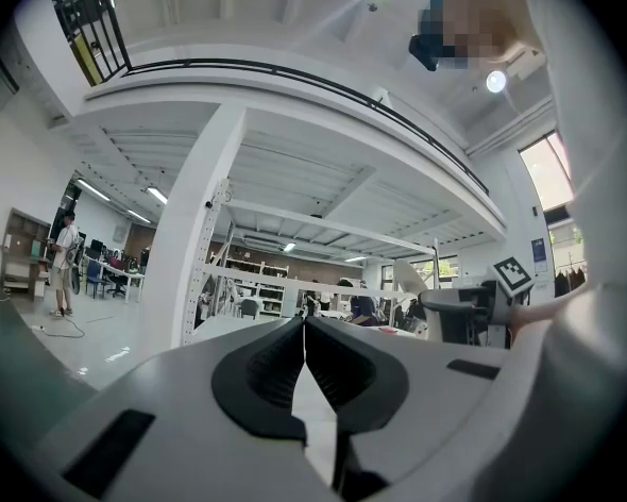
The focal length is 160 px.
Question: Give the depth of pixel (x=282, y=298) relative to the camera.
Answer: About 5.632 m.

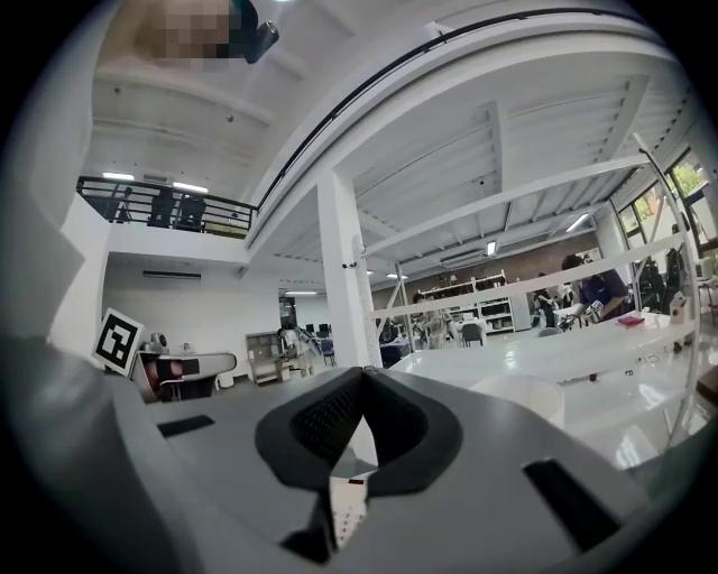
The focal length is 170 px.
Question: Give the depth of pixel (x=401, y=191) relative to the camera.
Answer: About 1.995 m.

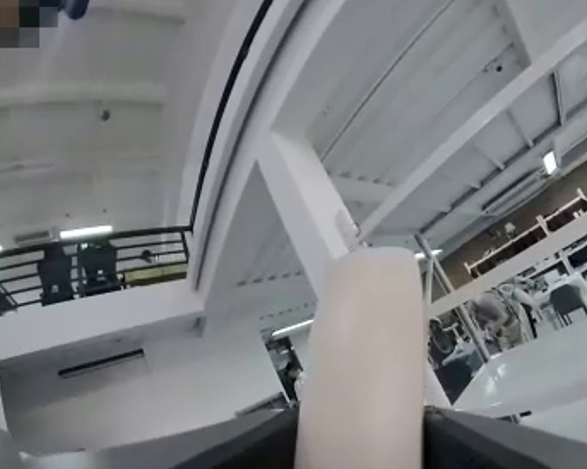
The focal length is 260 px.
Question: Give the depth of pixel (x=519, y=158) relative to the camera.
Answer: About 0.924 m.

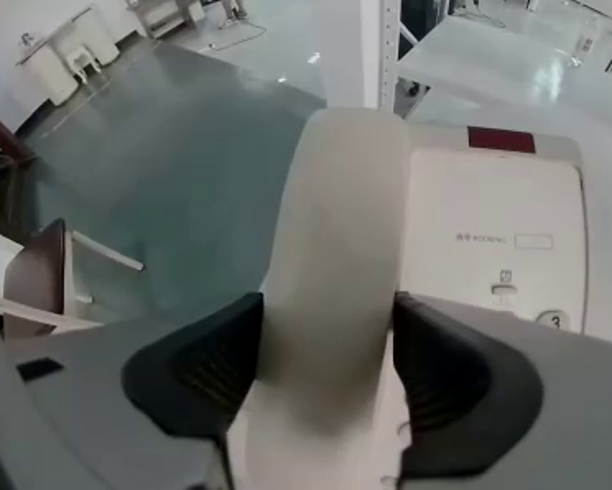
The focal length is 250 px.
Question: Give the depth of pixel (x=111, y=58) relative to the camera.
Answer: About 2.082 m.

